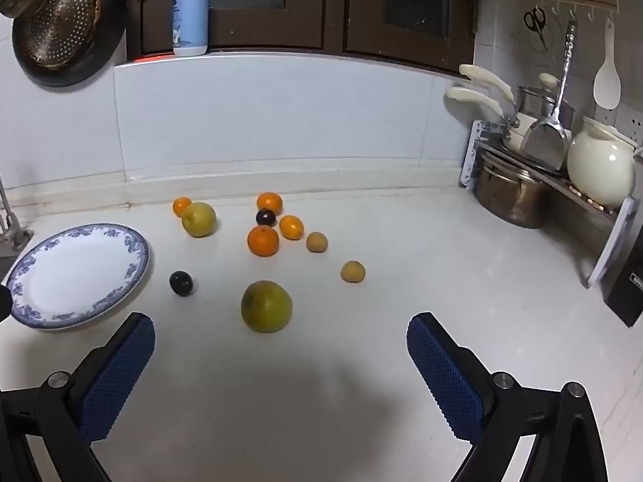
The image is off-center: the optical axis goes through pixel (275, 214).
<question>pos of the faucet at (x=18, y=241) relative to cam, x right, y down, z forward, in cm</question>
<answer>[-46.7, 3.2, 39.5]</answer>
